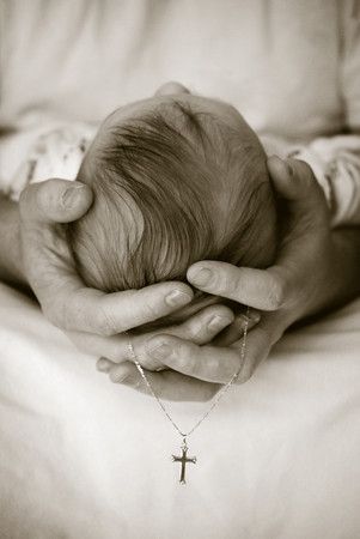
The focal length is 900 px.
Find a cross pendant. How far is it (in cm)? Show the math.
Position in the image: (183, 461)
Opposite edges: (182, 484), (184, 438)
Apparent size = sqrt((184 - 182)**2 + (484 - 438)**2) = 46 px
Actual size ~ 2.3 cm
Depth = focal length * actual size / apparent size = 900 * 2.3 / 46 = 45.0 cm
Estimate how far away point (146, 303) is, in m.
0.406
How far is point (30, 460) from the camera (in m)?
0.464
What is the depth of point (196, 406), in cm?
47.7
